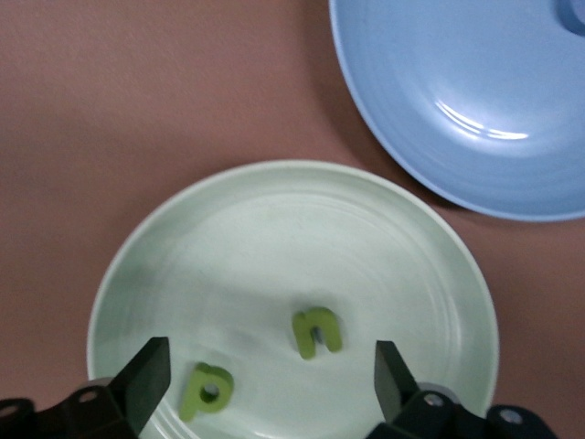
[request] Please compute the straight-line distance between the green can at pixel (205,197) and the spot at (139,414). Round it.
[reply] I can't see the green can here.
